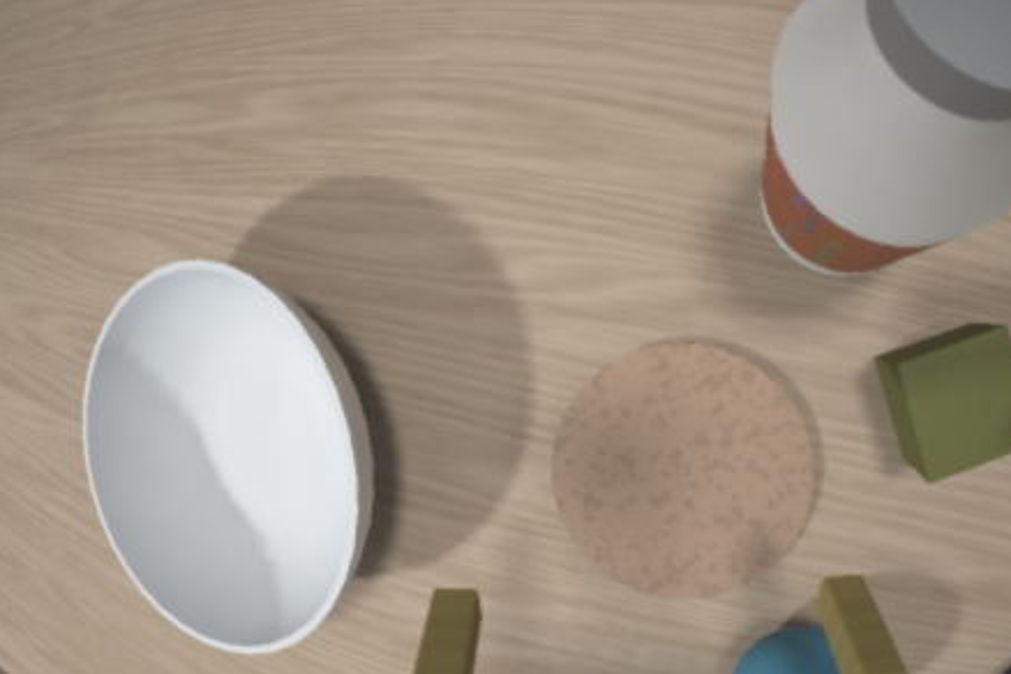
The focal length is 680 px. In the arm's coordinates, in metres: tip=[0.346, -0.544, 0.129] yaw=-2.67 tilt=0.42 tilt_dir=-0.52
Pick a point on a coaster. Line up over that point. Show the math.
Coaster: at (682, 472)
Where the gripper would land: (690, 492)
Gap right in the image: about -0.003 m
Gap up in the image: about 0.007 m
Image right, in the arm's axes = (cos(yaw), sin(yaw)) = (cos(-2.67), sin(-2.67)) = (-0.891, -0.454)
Image up, in the arm's axes = (-sin(yaw), cos(yaw)) = (0.454, -0.891)
Move = gap right * image right + gap up * image up = -0.003 * (-0.891, -0.454) + 0.007 * (0.454, -0.891) = (0.006, -0.005) m
Target = tip + move = (0.346, -0.544) + (0.006, -0.005) = (0.352, -0.549) m
Distance to move = sqrt(0.006^2 + (-0.005)^2) = 0.008 m
Lined up to begin with (within 0.02 m)? 0.008 < 0.02, so yes
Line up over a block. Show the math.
Block: at (956, 400)
Where the gripper would land: (690, 492)
Gap right in the image: about 0.079 m
Gap up in the image: about 0.036 m
Image right, in the arm's axes = (cos(yaw), sin(yaw)) = (cos(-2.67), sin(-2.67)) = (-0.891, -0.454)
Image up, in the arm's axes = (-sin(yaw), cos(yaw)) = (0.454, -0.891)
Move = gap right * image right + gap up * image up = 0.079 * (-0.891, -0.454) + 0.036 * (0.454, -0.891) = (-0.054, -0.068) m
Target = tip + move = (0.346, -0.544) + (-0.054, -0.068) = (0.292, -0.612) m
Distance to move = sqrt((-0.054)^2 + (-0.068)^2) = 0.087 m
Lined up to begin with (within 0.02 m)? 0.087 >= 0.02, so no
